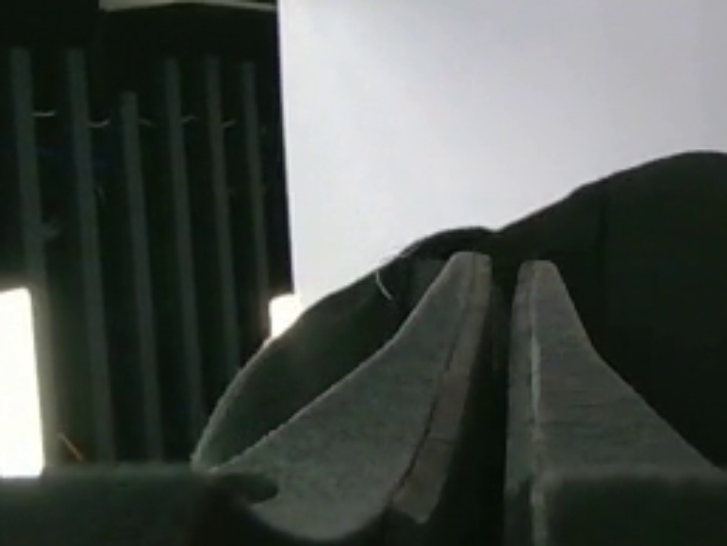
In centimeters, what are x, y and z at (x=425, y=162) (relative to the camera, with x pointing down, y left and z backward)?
(-10.2, -5.8, -101.7)

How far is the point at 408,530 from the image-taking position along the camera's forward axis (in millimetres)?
64

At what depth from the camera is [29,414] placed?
2.302m

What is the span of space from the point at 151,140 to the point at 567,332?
260.5 centimetres

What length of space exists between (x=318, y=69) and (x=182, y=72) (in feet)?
5.688

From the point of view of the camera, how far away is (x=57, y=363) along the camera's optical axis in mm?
2456

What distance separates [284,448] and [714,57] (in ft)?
2.815

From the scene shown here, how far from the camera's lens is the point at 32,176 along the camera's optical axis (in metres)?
2.331

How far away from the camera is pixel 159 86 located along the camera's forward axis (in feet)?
8.717

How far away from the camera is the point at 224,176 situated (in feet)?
9.435

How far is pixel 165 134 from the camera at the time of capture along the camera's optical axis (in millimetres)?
2683

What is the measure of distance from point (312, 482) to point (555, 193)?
900mm

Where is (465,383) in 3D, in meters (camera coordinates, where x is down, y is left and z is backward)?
(0.010, -0.009, -0.102)

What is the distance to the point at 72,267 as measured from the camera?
2.468 m

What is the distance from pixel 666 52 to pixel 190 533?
2.994 feet

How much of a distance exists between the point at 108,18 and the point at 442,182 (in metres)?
1.699

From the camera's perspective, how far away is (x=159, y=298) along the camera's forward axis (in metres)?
2.695

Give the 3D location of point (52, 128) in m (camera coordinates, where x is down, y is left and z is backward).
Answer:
(-0.308, 0.640, -2.414)
